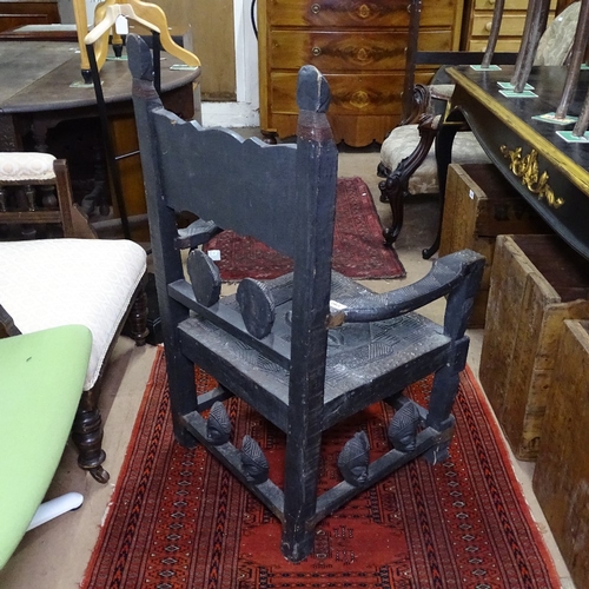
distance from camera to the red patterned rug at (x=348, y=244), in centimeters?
The camera is 374.9 centimeters from the red patterned rug at (x=348, y=244).
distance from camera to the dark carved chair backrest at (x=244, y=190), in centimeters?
The camera is 197.4 centimeters from the dark carved chair backrest at (x=244, y=190).
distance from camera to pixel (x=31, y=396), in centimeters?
The camera is 201.1 centimeters from pixel (x=31, y=396).
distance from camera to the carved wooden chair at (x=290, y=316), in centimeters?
The camera is 231.5 centimeters from the carved wooden chair at (x=290, y=316).
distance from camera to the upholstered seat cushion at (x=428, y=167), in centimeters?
The camera is 349.2 centimeters from the upholstered seat cushion at (x=428, y=167).
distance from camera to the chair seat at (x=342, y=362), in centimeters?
The camera is 222.5 centimeters from the chair seat at (x=342, y=362).
